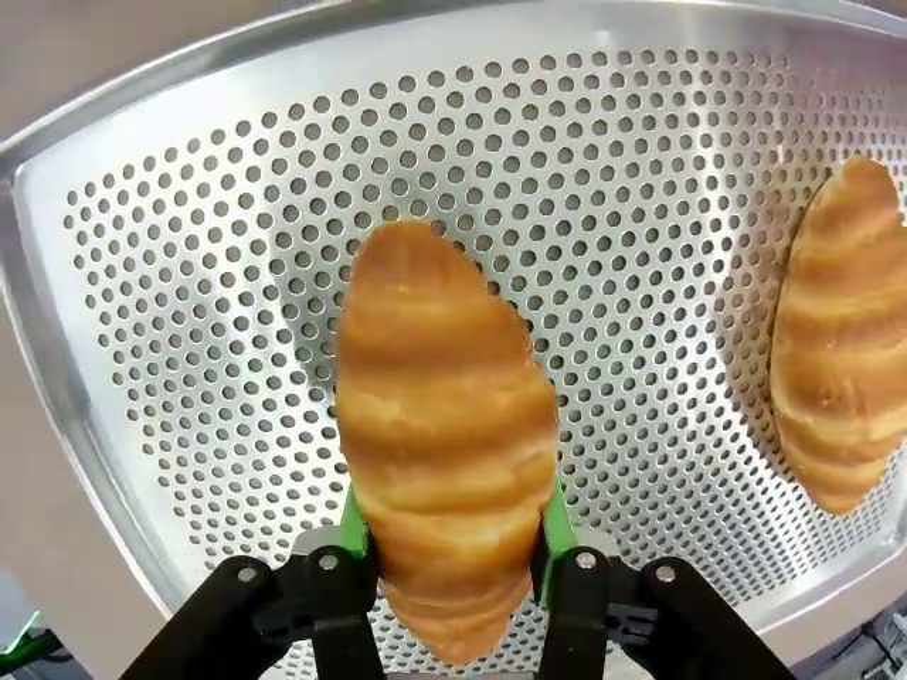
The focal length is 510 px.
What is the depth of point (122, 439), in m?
0.156
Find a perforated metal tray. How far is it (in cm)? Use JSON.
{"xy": [625, 156], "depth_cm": 14.1}
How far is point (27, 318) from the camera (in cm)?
13.2
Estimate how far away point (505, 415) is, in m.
0.113
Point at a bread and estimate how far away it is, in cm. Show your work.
Location: (448, 410)
Edges: (340, 443), (556, 443)
Size in pixels = 556 - 340 = 216 px
Actual size ≈ 5.1 cm
Distance from the camera = focal length * actual size / size in pixels = 510 * 5.1 / 216 = 12.0 cm
